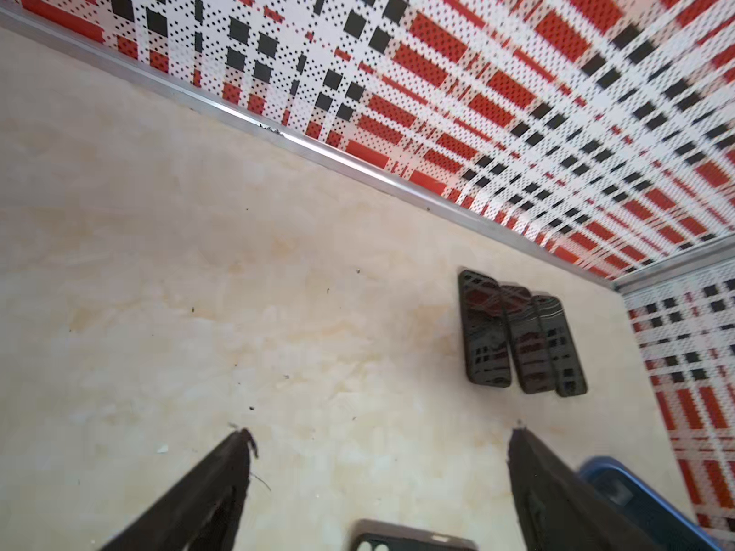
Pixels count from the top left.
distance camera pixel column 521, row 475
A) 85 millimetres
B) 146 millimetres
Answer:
A)
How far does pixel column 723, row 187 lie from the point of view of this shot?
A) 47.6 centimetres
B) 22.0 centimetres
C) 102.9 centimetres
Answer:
A)
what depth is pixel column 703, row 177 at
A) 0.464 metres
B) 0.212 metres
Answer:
A)
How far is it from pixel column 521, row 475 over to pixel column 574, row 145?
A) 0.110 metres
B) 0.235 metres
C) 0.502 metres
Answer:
C)
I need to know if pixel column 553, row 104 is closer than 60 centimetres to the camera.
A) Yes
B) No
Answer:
A)
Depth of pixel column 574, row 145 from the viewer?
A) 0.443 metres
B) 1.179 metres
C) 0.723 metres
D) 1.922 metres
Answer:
A)
